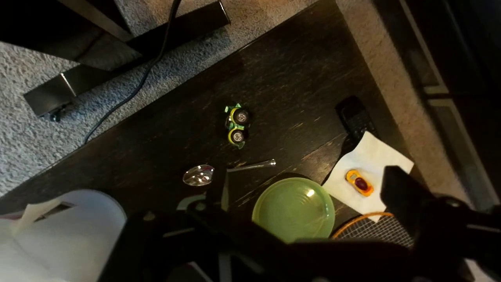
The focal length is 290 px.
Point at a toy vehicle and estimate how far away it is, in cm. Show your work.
Position in the image: (361, 184)
Edges: (347, 171), (370, 194)
Size in the image = sqrt((370 - 347)^2 + (194 - 171)^2) = 33 px
Physical size ≈ 7.3 cm
Distance from the camera = focal length * physical size / size in the image = 290 * 7.3 / 33 = 64.2 cm
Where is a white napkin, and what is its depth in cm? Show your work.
Position in the image: (373, 155)
Edges: (348, 205), (387, 145)
Size in the image = sqrt((387 - 348)^2 + (205 - 145)^2) = 72 px
Physical size ≈ 15.8 cm
Distance from the camera = focal length * physical size / size in the image = 290 * 15.8 / 72 = 63.6 cm
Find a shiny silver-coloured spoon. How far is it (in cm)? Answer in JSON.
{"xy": [197, 177], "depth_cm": 59.5}
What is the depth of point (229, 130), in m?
0.57
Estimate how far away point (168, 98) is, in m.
0.57
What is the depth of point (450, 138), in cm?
105.3
